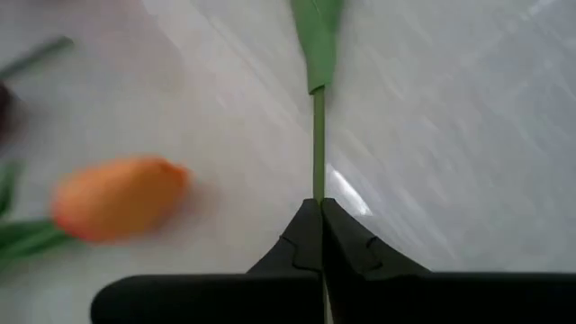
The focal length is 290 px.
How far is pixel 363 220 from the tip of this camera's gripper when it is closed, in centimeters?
2.2

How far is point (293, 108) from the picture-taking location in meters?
0.14

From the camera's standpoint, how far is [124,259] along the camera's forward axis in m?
0.13

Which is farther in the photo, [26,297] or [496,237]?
[26,297]

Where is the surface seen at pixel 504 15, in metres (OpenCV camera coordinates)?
(0.099, -0.070, 0.135)

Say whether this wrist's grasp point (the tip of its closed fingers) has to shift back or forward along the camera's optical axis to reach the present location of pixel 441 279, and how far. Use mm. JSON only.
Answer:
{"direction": "back", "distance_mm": 74}

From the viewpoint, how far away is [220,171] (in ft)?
0.45

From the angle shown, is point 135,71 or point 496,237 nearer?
point 496,237

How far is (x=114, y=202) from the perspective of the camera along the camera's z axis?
0.350ft

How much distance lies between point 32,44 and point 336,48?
19.2 cm

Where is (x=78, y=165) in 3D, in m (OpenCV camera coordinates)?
(-0.112, 0.001, 0.151)

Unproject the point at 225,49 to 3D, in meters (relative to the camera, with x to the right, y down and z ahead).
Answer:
(-0.036, -0.062, 0.157)

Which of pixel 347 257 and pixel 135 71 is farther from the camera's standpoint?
pixel 135 71

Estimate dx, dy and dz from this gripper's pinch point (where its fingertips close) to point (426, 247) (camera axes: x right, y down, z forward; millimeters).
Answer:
(42, 14, 4)

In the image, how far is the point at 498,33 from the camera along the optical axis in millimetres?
133

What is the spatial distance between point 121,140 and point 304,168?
98 mm

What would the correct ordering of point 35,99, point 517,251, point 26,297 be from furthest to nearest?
1. point 35,99
2. point 26,297
3. point 517,251

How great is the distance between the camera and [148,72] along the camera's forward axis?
16.1 centimetres

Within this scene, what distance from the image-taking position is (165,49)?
164mm

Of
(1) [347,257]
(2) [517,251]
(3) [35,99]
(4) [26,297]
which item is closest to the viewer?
(1) [347,257]

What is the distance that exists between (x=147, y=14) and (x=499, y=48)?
0.19 m

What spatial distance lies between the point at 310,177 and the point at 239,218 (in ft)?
0.12

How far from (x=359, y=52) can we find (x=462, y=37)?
0.05 metres

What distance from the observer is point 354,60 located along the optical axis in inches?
5.58

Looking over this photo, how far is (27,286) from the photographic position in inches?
5.34

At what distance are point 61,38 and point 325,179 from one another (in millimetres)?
189

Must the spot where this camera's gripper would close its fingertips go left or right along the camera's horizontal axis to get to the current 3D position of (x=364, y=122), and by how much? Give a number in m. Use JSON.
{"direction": "right", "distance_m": 0.022}
